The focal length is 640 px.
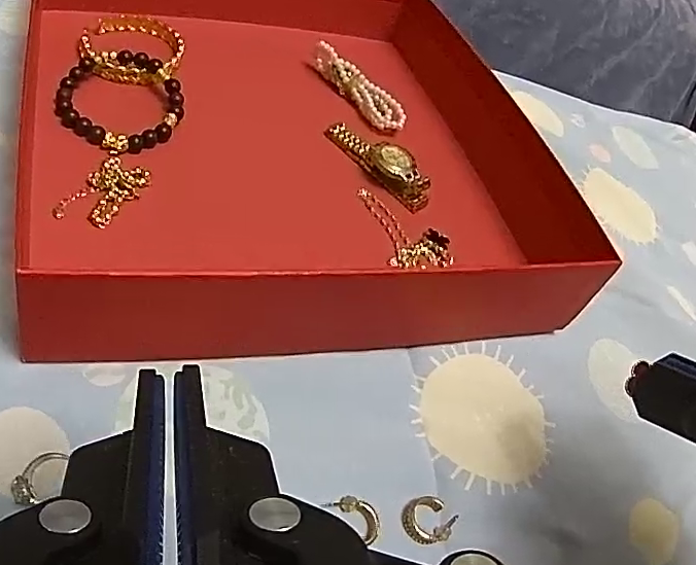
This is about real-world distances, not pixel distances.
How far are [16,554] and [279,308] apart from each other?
145 mm

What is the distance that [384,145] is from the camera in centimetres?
31.4

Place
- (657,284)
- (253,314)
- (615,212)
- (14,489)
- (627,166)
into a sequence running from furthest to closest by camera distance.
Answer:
(627,166), (615,212), (657,284), (253,314), (14,489)

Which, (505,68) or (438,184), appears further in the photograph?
(505,68)

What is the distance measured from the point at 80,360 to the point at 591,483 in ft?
0.695

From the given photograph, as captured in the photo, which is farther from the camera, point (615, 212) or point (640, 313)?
point (615, 212)

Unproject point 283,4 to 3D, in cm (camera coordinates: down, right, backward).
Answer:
(-17.1, -3.4, -37.0)

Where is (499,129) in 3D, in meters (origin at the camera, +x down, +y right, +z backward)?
(-0.079, 0.084, -0.331)

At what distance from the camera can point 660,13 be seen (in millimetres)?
996

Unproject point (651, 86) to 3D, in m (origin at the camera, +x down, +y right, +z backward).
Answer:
(-0.333, 0.581, -1.049)

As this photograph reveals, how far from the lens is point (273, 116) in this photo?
321 millimetres

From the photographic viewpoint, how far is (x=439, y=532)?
0.212 metres

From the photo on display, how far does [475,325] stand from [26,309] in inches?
6.82

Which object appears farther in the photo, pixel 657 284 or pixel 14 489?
pixel 657 284

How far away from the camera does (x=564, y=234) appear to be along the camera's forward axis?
29.3cm

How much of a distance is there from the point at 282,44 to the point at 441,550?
0.295 metres

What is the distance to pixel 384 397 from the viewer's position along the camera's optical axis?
23.9 centimetres

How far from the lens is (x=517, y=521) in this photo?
227 millimetres

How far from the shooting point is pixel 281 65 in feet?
1.162

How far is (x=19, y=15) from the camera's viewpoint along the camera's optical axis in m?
0.303

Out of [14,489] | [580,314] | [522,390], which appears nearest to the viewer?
[14,489]

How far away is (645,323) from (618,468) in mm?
99

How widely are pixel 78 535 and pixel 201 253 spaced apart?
18.8 centimetres
